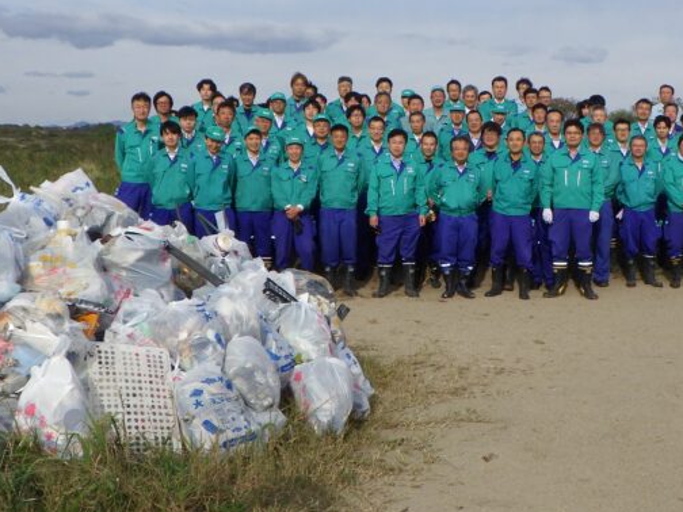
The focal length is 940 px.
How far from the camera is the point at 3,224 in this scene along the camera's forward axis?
609 centimetres

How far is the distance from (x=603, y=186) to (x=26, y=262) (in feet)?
22.2

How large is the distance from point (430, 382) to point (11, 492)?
11.2 ft

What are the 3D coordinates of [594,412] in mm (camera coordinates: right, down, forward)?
(1527, 949, 5855)

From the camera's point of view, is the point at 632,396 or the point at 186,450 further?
the point at 632,396

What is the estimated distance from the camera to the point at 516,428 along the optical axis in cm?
555

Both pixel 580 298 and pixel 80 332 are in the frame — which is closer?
pixel 80 332

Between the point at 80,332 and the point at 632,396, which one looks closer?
the point at 80,332

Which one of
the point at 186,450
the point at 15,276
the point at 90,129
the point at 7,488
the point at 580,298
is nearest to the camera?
the point at 7,488

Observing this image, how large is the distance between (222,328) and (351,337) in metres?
2.84

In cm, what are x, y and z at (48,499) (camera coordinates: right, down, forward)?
(-117, 97, 371)

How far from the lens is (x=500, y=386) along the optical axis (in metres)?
6.51

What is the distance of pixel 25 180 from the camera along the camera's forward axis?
15691 millimetres

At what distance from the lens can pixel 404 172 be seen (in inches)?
397

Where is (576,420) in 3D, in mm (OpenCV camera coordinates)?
(1384, 972, 5696)

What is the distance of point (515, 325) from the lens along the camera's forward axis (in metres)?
8.62

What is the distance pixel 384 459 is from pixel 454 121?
7.12 m

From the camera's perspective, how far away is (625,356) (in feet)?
24.1

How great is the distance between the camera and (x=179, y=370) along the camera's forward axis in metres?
4.97

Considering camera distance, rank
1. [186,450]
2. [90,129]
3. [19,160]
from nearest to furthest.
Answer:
1. [186,450]
2. [19,160]
3. [90,129]

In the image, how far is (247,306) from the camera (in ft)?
18.3

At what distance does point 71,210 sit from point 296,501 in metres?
3.41

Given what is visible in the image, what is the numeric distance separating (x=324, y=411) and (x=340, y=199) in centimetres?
532
